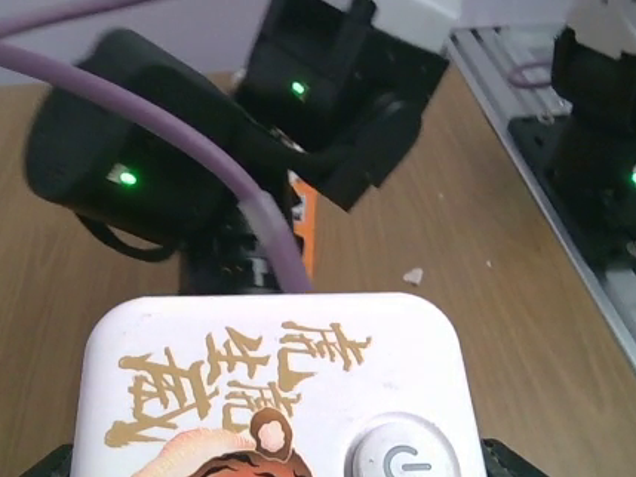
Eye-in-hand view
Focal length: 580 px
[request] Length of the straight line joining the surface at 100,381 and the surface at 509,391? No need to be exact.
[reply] 33 centimeters
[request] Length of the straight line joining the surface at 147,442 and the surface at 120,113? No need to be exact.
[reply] 12 centimeters
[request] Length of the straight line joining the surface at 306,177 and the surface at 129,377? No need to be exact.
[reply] 18 centimeters
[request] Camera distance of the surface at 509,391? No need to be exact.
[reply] 37 centimeters
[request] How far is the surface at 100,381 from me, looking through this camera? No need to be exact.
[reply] 8 centimeters
